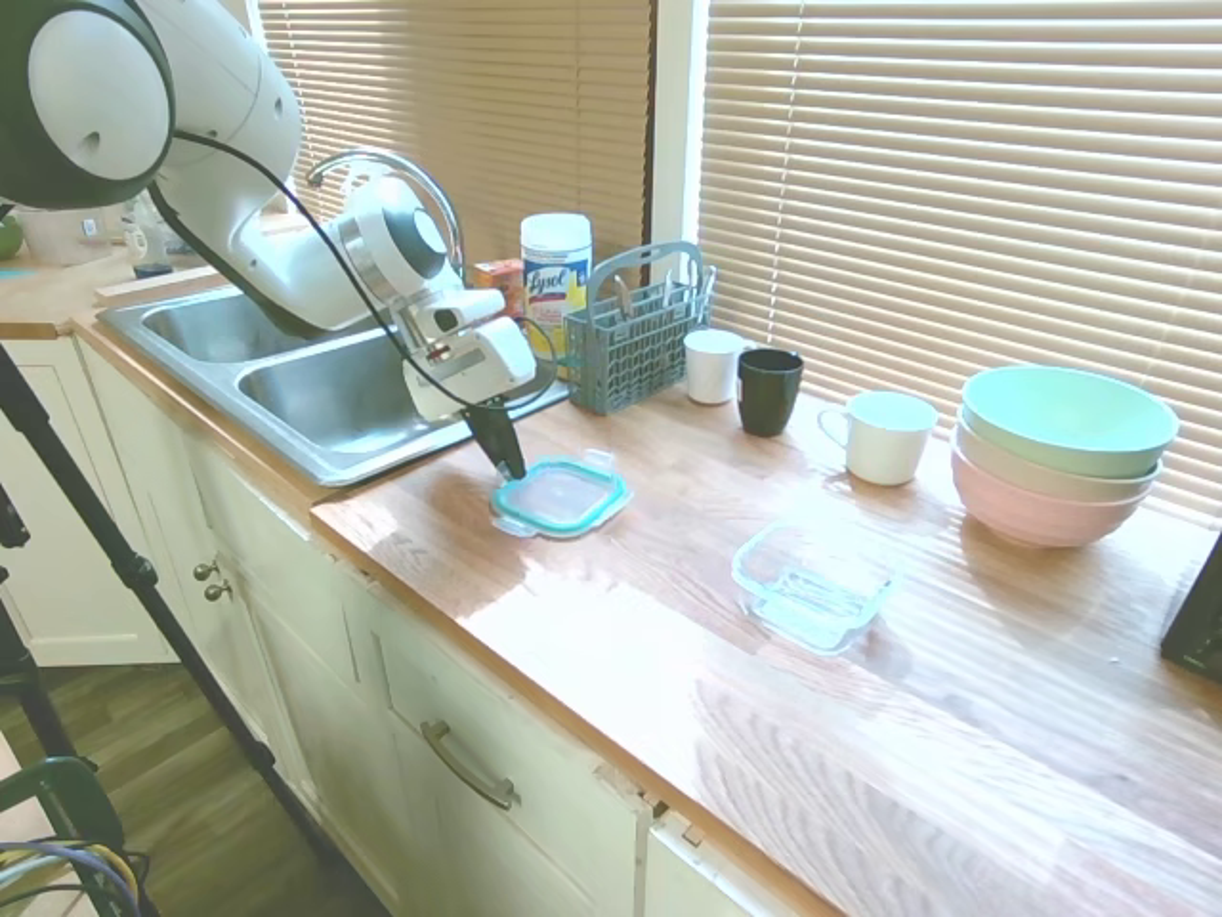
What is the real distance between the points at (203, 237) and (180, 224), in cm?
1.9
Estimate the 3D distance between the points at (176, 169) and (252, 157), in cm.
4.8
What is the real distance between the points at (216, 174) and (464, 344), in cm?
32.6
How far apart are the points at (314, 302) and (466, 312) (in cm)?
14.5
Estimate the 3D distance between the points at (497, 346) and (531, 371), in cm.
4.7
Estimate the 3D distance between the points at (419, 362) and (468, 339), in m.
0.116
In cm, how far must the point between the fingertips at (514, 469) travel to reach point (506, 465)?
1.0
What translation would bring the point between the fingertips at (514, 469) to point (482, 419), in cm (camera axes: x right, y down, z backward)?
-3.6, -5.8, 1.4
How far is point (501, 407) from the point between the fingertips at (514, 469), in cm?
7.8
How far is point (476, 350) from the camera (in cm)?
79.8
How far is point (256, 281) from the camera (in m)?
0.654
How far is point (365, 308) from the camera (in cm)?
72.9
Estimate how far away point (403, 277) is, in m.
0.711
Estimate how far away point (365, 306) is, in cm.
72.7
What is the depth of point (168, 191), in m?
0.531
